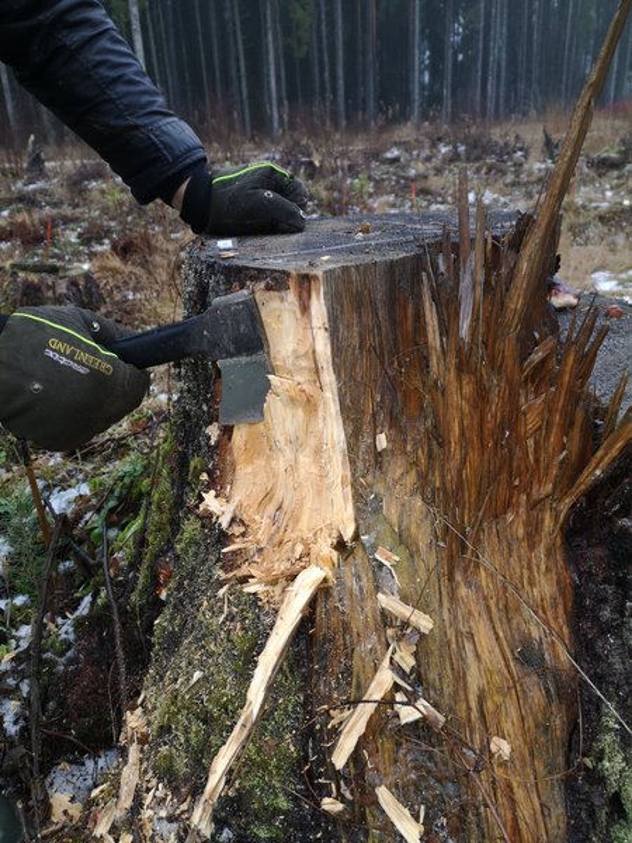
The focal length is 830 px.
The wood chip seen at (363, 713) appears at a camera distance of 61.9 cm.
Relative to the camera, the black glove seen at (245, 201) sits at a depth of 89.6 cm.
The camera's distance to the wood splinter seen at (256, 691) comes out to 62.7 cm.
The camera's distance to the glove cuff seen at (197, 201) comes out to 92.7 cm.
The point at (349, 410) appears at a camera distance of 69.1 cm.
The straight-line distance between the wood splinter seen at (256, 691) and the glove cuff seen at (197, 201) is 54.7 cm.
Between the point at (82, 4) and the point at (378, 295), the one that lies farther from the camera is the point at (82, 4).
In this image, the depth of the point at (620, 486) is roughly 68.7 cm.
